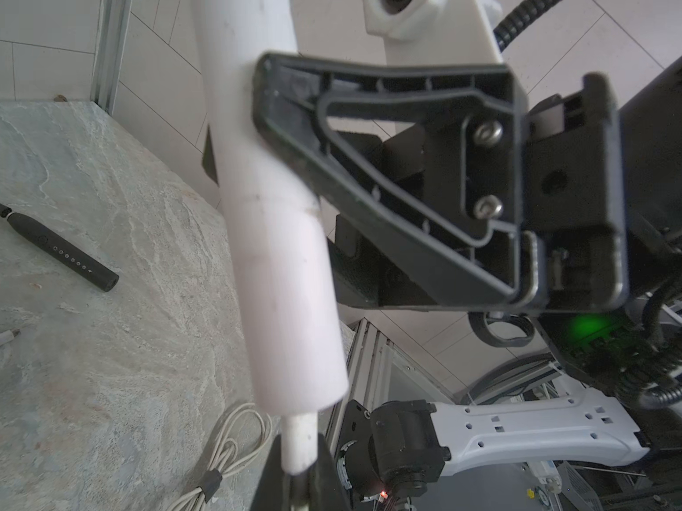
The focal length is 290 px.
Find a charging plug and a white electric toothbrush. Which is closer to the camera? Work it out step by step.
Charging plug: pixel (2, 340), depth: about 28.4 cm
White electric toothbrush: pixel (280, 273), depth: about 6.8 cm
Comparison: 6.8 < 28.4
Closer: white electric toothbrush
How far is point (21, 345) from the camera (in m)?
0.29
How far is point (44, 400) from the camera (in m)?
0.28
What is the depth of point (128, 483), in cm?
27.6
